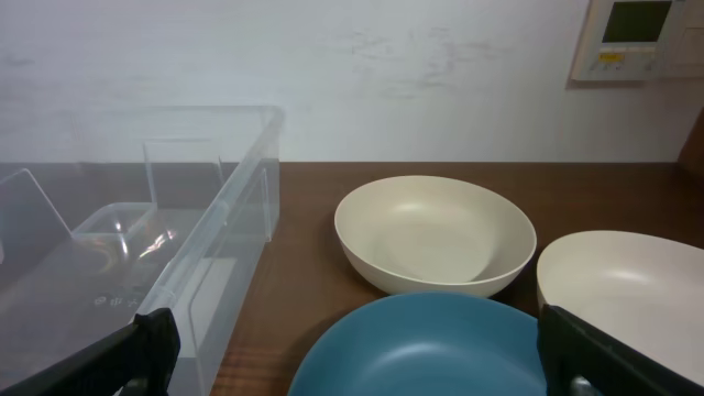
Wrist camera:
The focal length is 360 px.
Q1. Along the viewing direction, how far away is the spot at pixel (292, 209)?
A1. 19.0 inches.

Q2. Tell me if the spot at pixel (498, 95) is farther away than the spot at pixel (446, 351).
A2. Yep.

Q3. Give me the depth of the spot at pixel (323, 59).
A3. 21.6 inches.

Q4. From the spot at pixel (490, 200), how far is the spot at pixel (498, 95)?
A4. 9.4 inches.

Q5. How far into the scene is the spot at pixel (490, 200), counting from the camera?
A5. 16.2 inches.

